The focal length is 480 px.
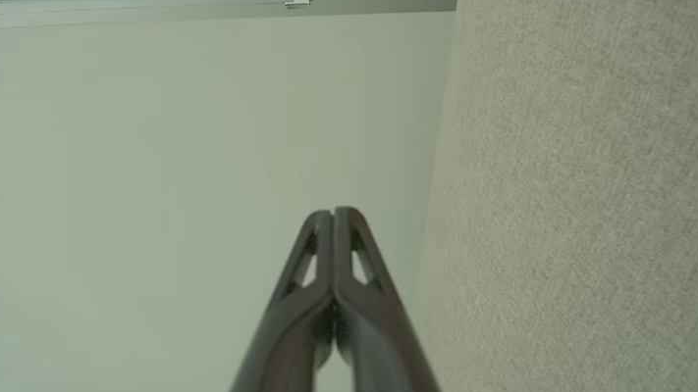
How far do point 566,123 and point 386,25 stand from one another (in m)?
0.525

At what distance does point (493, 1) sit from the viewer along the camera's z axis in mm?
300

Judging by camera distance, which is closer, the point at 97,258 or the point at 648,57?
the point at 648,57

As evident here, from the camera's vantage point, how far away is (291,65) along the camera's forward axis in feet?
2.333

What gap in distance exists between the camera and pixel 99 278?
863 millimetres

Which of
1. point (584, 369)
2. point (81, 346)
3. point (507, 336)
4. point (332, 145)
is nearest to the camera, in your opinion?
point (584, 369)

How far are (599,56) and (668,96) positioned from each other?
4.0cm

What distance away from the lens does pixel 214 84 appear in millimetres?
710

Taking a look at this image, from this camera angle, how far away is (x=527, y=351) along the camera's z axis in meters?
0.273

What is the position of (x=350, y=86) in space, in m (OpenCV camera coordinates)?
(0.003, -0.169, 0.740)

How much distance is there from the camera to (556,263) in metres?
0.239

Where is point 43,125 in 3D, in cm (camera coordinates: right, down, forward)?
(-46.5, -10.7, 69.8)

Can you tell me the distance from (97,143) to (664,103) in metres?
0.753

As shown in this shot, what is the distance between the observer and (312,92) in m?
0.737

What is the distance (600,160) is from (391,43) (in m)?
0.556

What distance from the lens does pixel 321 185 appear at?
2.713 feet

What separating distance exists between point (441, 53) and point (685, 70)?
598 mm

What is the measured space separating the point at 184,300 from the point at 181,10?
0.543 m

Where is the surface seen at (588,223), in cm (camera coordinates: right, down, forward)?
(10.2, 1.2, 21.2)

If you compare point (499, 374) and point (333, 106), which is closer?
point (499, 374)

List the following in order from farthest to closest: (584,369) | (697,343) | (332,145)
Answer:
1. (332,145)
2. (584,369)
3. (697,343)

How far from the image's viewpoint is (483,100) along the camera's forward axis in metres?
0.320

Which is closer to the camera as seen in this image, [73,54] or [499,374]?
[499,374]
